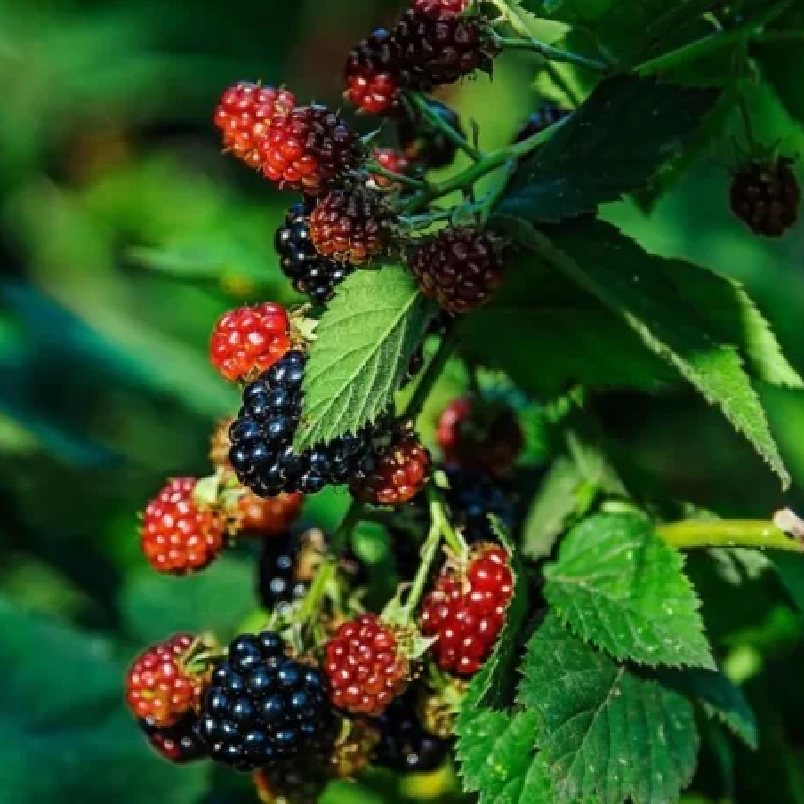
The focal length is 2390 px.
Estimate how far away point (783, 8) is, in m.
0.365
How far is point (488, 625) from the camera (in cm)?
35.2
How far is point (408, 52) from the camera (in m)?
0.346
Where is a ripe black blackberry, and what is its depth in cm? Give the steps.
Pixel: (278, 433)
Edges: (242, 392), (344, 484)
Span in pixels = sqrt((344 - 242)^2 + (484 - 392)^2) = 137 px
Real span ≈ 1.9 cm
Depth = focal length * real span / span in pixels = 2390 * 1.9 / 137 = 33.1 cm
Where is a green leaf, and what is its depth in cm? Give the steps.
Pixel: (660, 315)
Edges: (507, 219), (785, 468)
Span in pixels = sqrt((785 - 507)^2 + (468 - 219)^2) = 373 px
Real span ≈ 5.3 cm
Depth = focal length * real span / span in pixels = 2390 * 5.3 / 373 = 34.0 cm
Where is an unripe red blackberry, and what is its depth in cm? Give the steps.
Pixel: (468, 609)
Edges: (447, 669), (495, 543)
Span in pixels = sqrt((495 - 447)^2 + (669 - 543)^2) = 135 px
Real span ≈ 2.0 cm
Depth = focal length * real span / span in pixels = 2390 * 2.0 / 135 = 35.4 cm
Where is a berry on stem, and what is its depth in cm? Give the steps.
Pixel: (262, 705)
Edges: (233, 767), (285, 644)
Span in pixels = sqrt((285 - 233)^2 + (767 - 644)^2) = 134 px
Real span ≈ 2.0 cm
Depth = focal length * real span / span in pixels = 2390 * 2.0 / 134 = 35.7 cm
